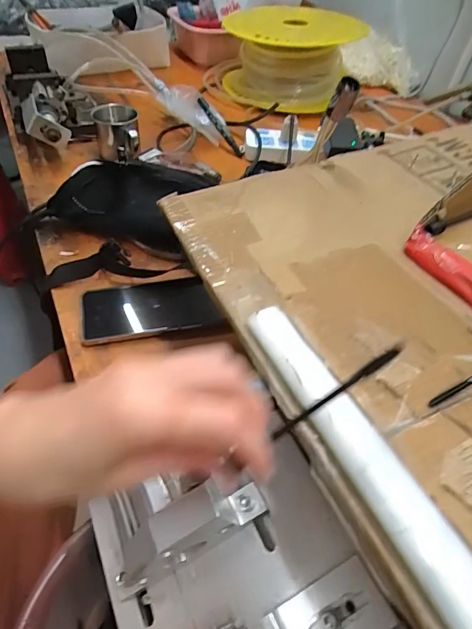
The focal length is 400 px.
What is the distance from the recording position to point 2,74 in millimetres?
901

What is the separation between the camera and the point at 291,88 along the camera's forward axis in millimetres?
859

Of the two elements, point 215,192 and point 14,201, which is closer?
point 215,192

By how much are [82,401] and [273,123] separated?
72.3cm

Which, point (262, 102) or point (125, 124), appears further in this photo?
point (262, 102)

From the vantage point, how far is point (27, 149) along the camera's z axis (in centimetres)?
71.0

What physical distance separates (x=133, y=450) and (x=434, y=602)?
0.453 ft

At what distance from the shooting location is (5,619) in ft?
1.30

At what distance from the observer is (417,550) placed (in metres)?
0.17

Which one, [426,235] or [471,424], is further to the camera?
[426,235]

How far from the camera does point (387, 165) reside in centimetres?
42.8

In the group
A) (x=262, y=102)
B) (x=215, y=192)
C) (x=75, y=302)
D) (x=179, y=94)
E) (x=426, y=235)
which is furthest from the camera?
(x=262, y=102)

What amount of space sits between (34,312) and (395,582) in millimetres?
1655

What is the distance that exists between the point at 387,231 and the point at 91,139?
59.6cm

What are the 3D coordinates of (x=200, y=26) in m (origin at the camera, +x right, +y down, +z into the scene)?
(-0.083, -0.673, 0.942)

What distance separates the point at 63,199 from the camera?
50.7cm

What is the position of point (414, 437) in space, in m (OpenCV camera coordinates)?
(0.098, 0.068, 0.223)

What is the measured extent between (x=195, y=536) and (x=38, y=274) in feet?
4.84

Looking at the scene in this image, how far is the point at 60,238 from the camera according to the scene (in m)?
0.54

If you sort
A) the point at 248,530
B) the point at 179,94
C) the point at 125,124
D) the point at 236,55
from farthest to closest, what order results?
the point at 236,55 → the point at 179,94 → the point at 125,124 → the point at 248,530

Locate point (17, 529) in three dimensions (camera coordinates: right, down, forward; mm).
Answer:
(-235, 231, 432)

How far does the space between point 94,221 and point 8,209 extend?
1.04 m

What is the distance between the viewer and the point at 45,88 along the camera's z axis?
0.68 meters
